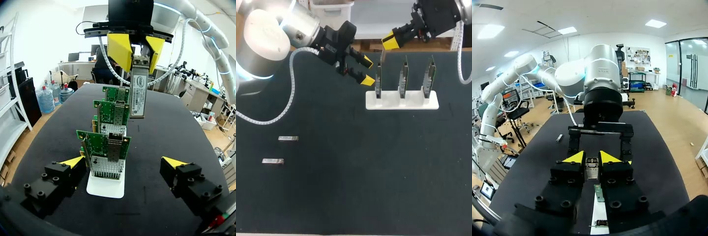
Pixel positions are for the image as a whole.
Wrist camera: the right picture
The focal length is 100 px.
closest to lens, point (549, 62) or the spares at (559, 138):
The spares at (559, 138)
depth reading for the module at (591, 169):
0.1 meters
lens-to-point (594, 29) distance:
2.6 meters
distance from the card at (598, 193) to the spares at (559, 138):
0.4 meters
